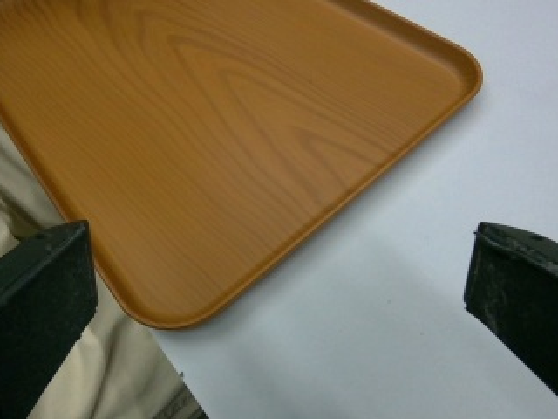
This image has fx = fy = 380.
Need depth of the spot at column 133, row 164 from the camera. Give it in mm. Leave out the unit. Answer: 232
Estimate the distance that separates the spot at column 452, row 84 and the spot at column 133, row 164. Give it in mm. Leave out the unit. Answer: 215
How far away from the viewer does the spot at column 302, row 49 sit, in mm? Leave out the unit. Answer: 283
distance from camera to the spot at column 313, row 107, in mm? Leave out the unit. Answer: 253
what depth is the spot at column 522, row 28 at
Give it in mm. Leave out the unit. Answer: 293
